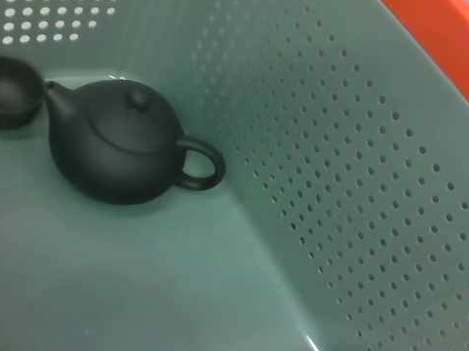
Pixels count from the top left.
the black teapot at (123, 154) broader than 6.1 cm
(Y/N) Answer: Y.
